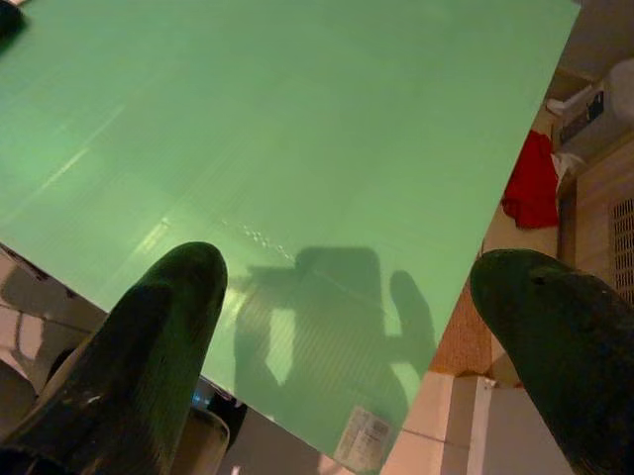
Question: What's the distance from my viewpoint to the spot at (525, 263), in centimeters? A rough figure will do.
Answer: 9 centimeters.

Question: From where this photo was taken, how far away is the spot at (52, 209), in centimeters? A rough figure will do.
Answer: 21 centimeters.

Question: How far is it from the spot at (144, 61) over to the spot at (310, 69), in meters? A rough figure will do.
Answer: 0.11 meters.

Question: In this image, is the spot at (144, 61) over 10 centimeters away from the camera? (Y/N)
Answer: Y.

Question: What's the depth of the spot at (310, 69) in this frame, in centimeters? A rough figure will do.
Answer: 27 centimeters.

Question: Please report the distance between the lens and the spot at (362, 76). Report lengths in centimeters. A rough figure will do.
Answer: 27 centimeters.

